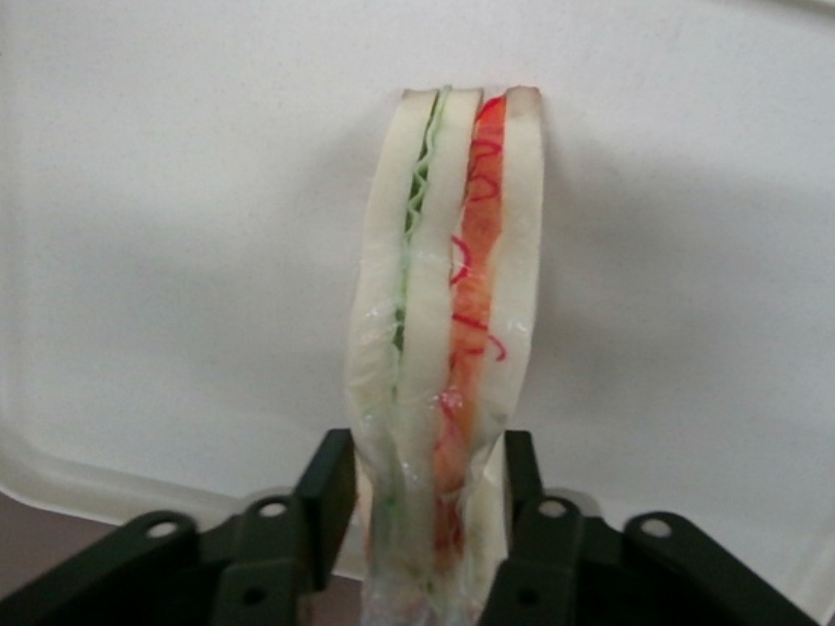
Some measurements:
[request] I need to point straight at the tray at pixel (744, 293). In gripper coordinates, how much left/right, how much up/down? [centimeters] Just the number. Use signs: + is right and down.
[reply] (+11.1, -3.5)
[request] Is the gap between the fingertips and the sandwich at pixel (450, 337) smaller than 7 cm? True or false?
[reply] True.
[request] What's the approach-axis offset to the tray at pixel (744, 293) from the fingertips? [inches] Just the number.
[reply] 2.2
